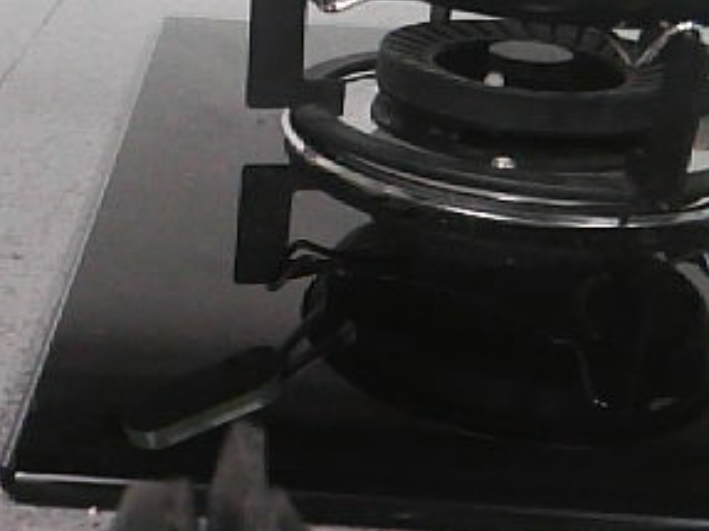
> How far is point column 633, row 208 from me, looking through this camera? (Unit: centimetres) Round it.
About 39 cm from the camera.
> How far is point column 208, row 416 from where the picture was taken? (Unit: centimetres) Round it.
27 cm or so.
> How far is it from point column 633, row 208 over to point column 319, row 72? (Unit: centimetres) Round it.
I'd say 12 cm.
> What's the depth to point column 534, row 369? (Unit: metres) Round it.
I'd say 0.31 m.
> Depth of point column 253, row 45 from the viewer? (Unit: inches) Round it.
17 in, roughly.
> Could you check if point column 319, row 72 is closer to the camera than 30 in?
yes
